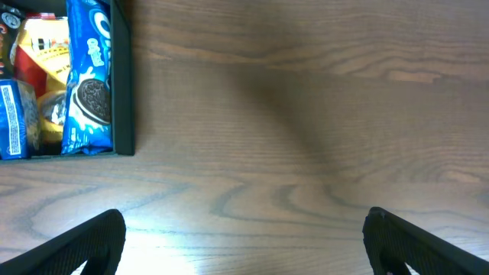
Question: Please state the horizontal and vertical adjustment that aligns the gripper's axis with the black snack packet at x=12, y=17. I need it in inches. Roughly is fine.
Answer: left 10; up 3

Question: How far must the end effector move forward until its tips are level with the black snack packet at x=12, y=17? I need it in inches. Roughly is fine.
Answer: 9

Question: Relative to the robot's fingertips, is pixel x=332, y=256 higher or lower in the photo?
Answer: lower

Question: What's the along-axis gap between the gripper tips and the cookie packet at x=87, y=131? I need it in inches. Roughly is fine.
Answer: 6

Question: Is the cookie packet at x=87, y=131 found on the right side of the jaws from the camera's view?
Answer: nope

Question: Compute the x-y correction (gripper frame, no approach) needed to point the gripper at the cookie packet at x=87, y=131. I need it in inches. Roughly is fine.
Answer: left 6; down 1

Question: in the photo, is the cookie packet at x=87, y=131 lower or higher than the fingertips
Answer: higher

